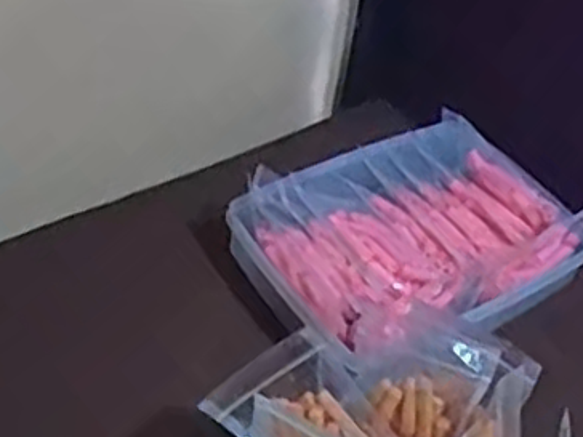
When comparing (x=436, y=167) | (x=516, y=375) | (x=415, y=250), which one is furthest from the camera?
(x=436, y=167)

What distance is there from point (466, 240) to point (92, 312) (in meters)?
0.401

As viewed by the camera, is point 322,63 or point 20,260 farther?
point 322,63

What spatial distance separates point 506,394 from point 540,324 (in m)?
0.306

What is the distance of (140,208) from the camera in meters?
0.968

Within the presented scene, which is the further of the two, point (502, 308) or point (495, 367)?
point (502, 308)

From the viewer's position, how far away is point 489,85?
45.09 inches

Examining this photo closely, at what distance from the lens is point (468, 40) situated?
1.176 meters

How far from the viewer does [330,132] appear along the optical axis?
1102 millimetres

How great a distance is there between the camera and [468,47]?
1180 mm

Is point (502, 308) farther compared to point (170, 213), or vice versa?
point (170, 213)

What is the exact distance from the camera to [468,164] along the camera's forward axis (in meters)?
0.984

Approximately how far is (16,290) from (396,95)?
1.934 feet

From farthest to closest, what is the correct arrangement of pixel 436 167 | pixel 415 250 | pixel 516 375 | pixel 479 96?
pixel 479 96 > pixel 436 167 > pixel 415 250 > pixel 516 375

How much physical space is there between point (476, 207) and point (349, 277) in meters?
0.187

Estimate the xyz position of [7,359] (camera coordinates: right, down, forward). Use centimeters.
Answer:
(-29.6, 14.7, 95.7)

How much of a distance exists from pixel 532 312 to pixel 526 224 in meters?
0.090

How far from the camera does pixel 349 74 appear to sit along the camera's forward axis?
1.252 meters

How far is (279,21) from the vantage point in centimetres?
120.3

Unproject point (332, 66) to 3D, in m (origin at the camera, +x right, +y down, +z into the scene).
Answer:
(0.054, -0.202, 1.242)

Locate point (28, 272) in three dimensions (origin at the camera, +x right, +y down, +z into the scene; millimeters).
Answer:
(-264, 55, 923)

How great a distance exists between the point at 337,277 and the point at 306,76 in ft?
1.565

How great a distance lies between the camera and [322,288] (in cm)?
79.4
